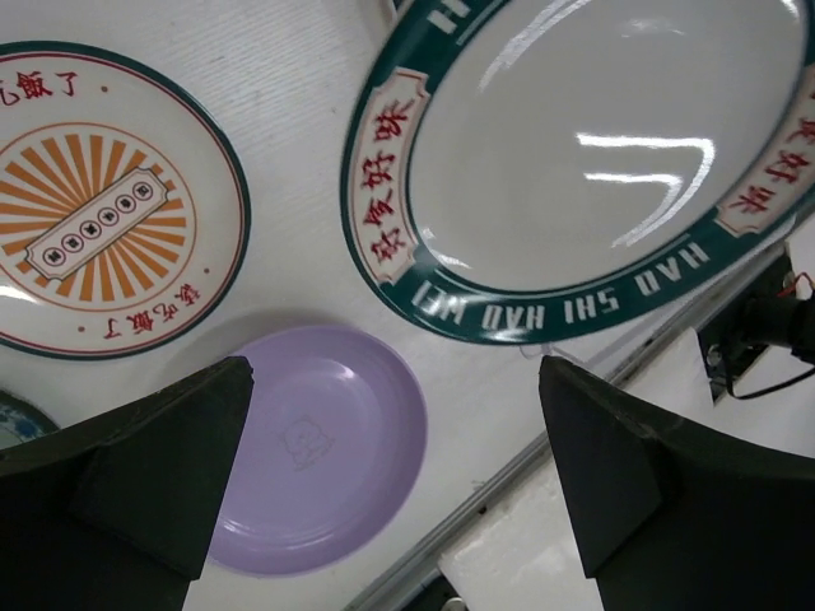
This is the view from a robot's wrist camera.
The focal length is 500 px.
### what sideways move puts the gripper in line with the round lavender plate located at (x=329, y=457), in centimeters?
6.0 centimeters left.

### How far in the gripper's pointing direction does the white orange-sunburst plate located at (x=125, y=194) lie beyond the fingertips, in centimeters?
16.4 centimeters.

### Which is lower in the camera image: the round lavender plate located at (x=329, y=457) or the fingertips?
The round lavender plate located at (x=329, y=457).

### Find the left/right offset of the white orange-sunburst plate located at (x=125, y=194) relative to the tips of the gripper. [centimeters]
16.7 centimeters left.

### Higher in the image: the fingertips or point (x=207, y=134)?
Point (x=207, y=134).

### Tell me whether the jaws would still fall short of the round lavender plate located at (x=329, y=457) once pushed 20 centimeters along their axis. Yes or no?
No.

